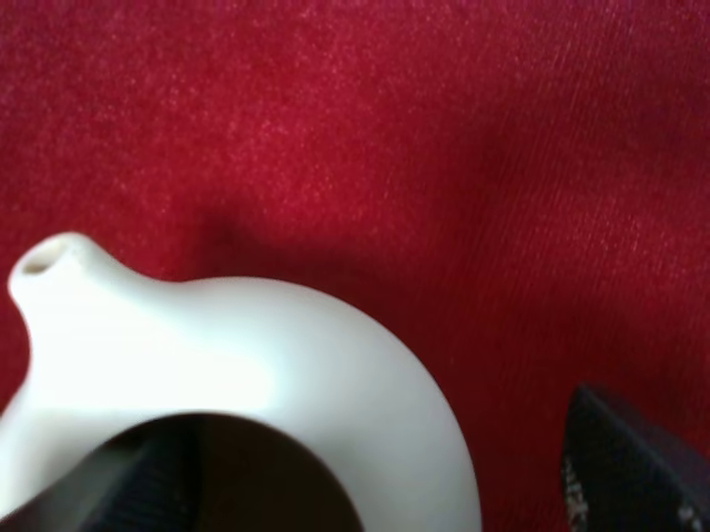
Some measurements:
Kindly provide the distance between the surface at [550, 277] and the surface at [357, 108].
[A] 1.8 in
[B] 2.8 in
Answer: B
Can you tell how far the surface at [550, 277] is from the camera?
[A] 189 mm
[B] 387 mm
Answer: A
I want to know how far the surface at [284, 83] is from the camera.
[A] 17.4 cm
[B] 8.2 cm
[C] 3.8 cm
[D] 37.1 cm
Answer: A
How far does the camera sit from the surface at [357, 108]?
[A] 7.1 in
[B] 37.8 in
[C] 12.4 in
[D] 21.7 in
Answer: A
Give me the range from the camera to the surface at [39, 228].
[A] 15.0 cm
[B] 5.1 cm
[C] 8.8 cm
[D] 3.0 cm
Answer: A
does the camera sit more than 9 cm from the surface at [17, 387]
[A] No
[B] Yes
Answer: B
